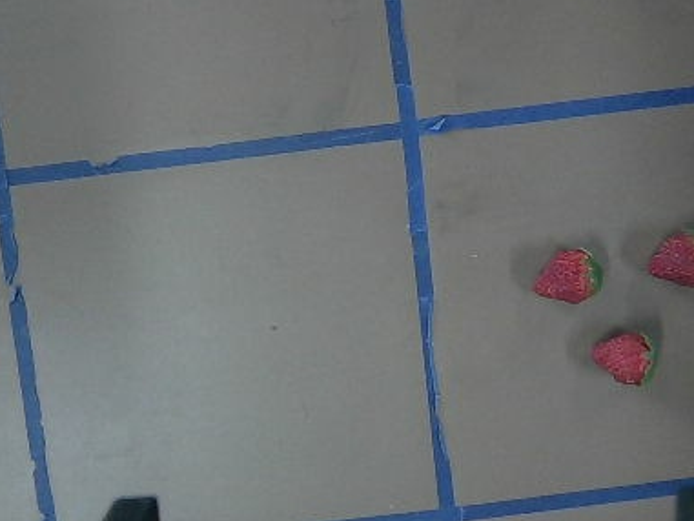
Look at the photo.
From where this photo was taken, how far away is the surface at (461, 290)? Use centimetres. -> The surface at (461, 290) sits about 50.9 centimetres away.
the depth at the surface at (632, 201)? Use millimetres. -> 503 millimetres, roughly.
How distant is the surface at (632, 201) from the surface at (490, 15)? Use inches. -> My estimate is 5.5 inches.
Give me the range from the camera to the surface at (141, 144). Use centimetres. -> I'd estimate 49.3 centimetres.
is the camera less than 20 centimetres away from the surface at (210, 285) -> nope
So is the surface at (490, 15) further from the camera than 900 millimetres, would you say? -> nope
